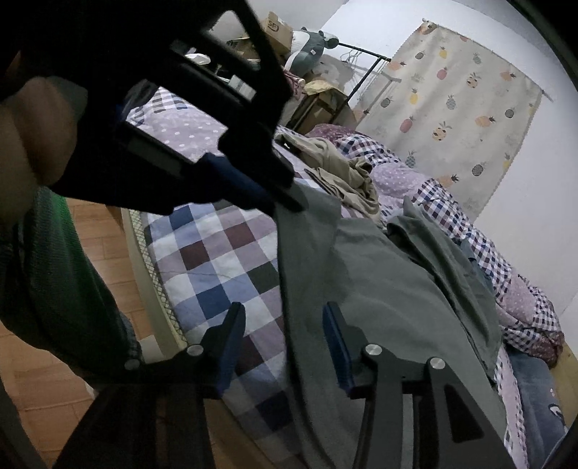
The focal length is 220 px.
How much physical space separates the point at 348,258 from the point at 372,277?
0.104 ft

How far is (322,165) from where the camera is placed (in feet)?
1.368

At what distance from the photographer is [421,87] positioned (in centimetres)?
104.7

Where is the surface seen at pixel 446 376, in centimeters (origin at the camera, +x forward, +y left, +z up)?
(5.5, -5.8, -4.5)

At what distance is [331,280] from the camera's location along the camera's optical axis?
190 millimetres

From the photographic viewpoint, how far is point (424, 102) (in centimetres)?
106.6

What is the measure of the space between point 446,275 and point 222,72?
68.39 inches

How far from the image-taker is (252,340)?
0.155m

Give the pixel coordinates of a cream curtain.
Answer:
[462, 108]

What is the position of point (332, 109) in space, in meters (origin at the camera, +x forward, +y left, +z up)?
(1.363, -0.348, 1.025)

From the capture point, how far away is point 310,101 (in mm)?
1286

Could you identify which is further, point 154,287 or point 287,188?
point 154,287

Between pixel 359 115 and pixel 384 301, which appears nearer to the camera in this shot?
pixel 384 301

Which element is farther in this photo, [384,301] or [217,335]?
[384,301]

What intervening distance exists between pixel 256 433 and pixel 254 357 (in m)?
0.060

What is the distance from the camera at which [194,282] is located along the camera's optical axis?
17.5 cm

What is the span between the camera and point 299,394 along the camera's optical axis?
0.424 ft

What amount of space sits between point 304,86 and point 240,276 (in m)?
1.457
